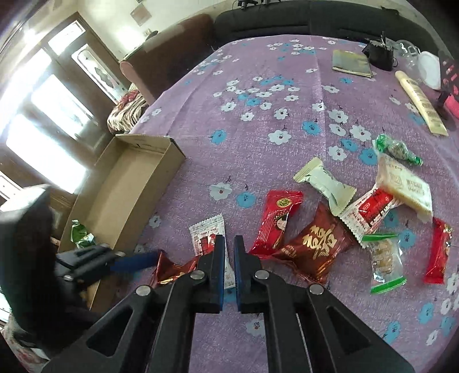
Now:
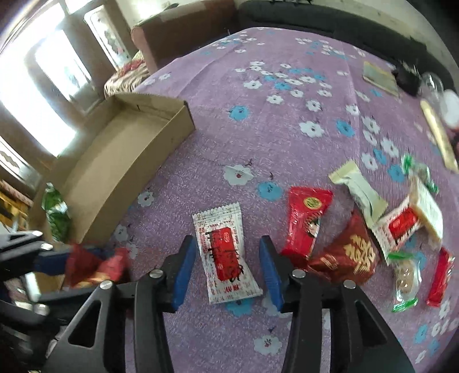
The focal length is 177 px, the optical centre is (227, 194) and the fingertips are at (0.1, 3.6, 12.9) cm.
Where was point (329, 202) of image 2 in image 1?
[300, 198]
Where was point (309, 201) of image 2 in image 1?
[281, 201]
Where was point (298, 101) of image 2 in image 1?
[267, 113]
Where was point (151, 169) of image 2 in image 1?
[155, 197]
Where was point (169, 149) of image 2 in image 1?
[166, 179]
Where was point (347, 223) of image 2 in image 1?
[315, 215]
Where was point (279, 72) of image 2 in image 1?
[251, 87]
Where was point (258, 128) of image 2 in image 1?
[234, 147]
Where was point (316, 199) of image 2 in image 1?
[287, 199]
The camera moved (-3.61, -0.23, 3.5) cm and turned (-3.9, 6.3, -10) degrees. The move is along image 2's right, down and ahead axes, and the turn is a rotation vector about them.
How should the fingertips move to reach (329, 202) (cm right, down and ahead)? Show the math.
Match in image 1: (300, 198)
Lens distortion: too large to triangulate
Depth by eye ≈ 11.4 cm
Right of the camera ≈ 7.4 cm
Down from the camera ≈ 0.6 cm
From the fingertips = (right, down, depth) - fingertips = (7.4, 0.6, 11.4) - (0.1, 3.6, 12.9) = (7.3, -3.0, -1.5) cm
Between the fingers? no
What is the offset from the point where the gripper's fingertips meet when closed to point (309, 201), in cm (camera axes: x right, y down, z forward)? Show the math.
Match in image 1: (281, 201)
Lens distortion: too large to triangulate
Depth by eye ≈ 12.0 cm
Right of the camera ≈ 6.0 cm
Down from the camera ≈ 0.6 cm
From the fingertips = (right, down, depth) - fingertips = (6.0, 0.6, 12.0) - (0.1, 3.6, 12.9) = (5.9, -3.0, -0.9) cm
Between the fingers? no
